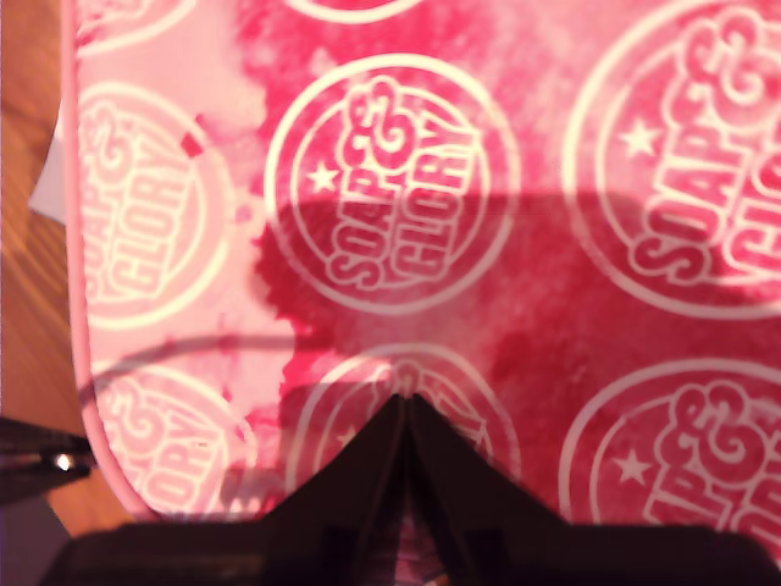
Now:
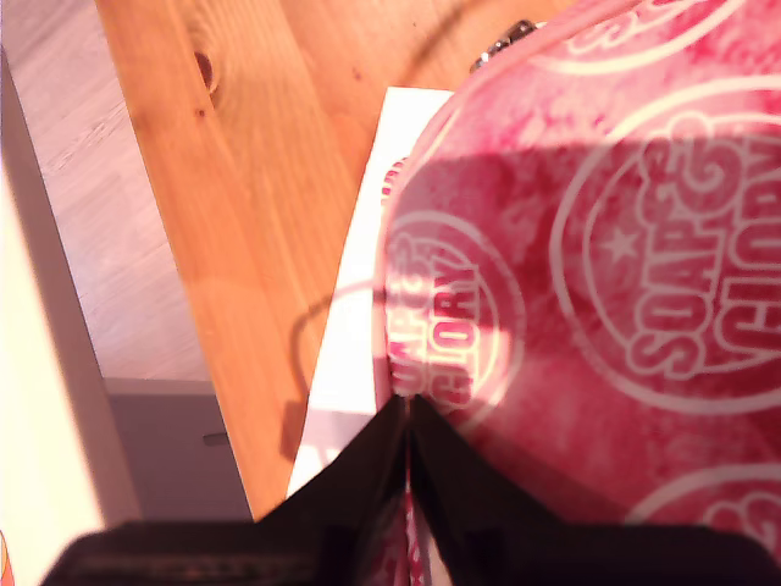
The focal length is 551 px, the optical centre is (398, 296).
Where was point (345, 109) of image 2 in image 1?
out of view
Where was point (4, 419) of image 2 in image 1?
out of view
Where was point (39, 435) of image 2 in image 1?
out of view
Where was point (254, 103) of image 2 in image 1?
out of view
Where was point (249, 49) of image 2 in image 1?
out of view
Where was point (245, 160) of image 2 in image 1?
out of view
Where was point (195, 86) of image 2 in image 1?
out of view
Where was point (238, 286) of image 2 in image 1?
out of view
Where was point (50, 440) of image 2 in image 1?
out of view
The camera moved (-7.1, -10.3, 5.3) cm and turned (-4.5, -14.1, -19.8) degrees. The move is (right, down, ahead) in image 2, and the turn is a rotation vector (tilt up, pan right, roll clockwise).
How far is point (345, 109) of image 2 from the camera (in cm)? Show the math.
Match in image 1: out of view, so can't triangulate
Depth by eye: about 19.8 cm
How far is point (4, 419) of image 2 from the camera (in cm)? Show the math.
Match in image 1: out of view, so can't triangulate
Depth by eye: about 23.2 cm
